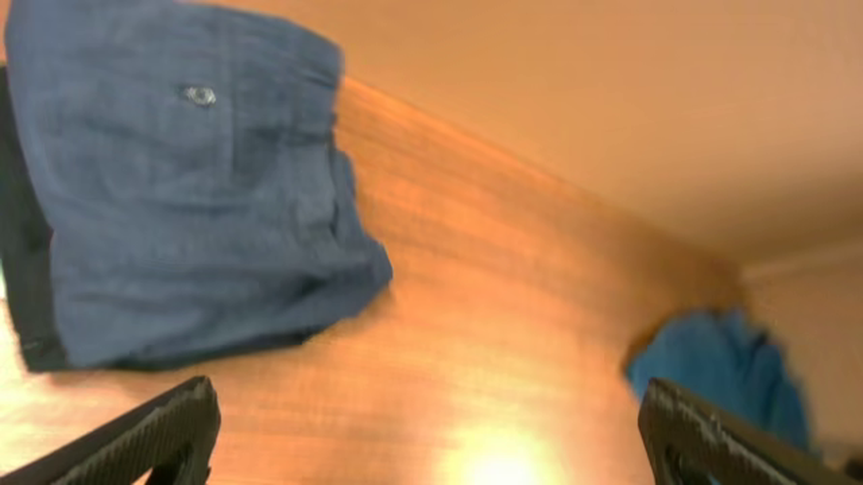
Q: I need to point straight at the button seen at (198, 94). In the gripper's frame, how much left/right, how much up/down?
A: left 0.167 meters and up 0.031 meters
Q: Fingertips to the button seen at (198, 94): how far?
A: 0.306 meters
